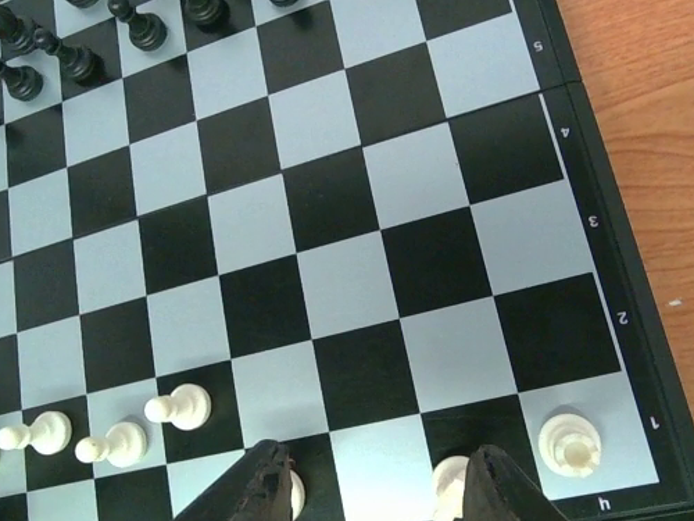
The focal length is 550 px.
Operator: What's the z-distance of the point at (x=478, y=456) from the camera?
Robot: 8.2 cm
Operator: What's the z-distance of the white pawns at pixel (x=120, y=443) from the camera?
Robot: 19.2 cm
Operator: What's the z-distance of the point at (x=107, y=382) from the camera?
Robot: 21.0 cm
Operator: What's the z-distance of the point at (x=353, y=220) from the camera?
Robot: 19.3 cm
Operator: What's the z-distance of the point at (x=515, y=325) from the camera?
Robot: 17.0 cm
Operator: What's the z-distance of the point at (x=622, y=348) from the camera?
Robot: 15.9 cm
